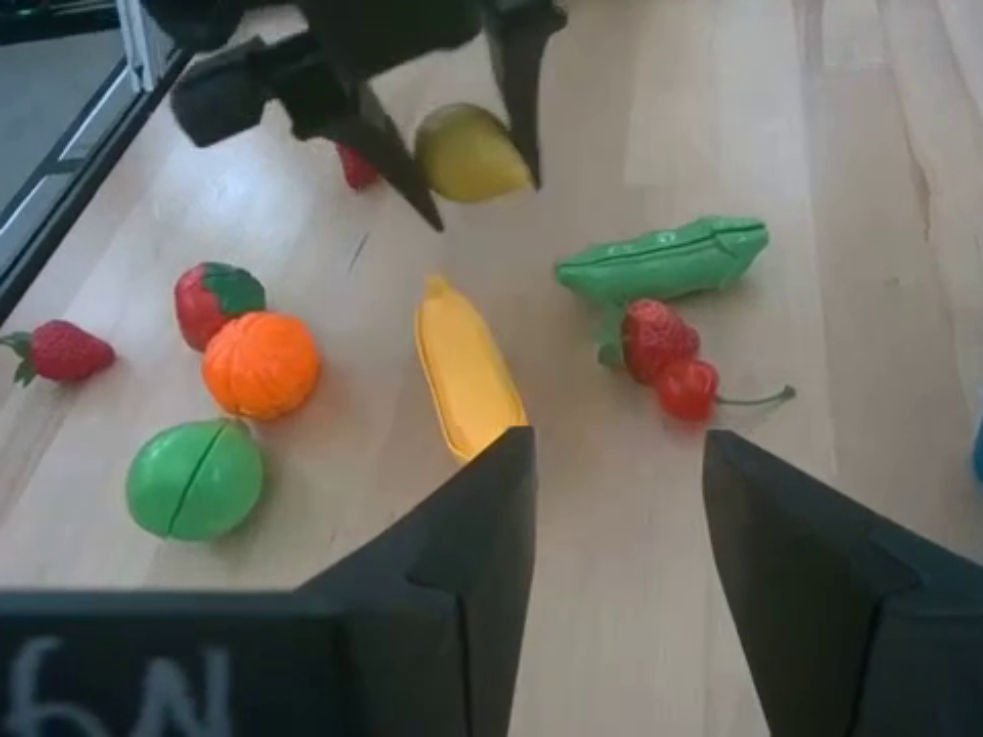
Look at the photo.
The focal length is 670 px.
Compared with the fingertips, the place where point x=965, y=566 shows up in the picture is lower.
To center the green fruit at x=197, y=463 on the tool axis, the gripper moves 6.0 in to the left and 2.8 in down.
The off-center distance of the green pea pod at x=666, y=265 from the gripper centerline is 1.5 in to the right.
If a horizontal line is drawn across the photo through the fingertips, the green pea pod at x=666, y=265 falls above it.
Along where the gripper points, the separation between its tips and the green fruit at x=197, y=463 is 5.3 in.
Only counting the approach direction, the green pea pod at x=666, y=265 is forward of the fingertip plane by 7.5 in.
